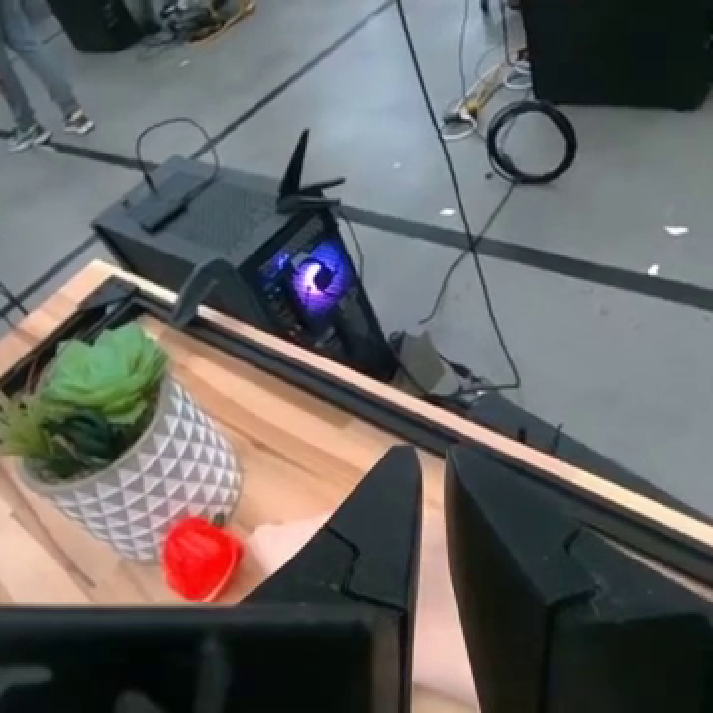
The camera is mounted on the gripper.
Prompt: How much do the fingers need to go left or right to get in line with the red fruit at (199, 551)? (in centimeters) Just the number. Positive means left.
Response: 14.1

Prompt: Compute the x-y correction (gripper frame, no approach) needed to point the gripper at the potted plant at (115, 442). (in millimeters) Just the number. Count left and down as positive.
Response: [194, 158]

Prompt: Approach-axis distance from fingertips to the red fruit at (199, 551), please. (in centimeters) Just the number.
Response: 30.1

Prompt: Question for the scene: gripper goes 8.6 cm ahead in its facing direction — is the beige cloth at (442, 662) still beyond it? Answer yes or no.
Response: yes

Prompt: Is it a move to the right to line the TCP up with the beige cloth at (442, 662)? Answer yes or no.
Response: yes

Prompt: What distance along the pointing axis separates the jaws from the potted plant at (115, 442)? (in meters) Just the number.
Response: 0.310

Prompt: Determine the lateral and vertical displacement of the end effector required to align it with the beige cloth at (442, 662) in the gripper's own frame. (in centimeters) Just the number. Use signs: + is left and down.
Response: [-3.0, 25.7]

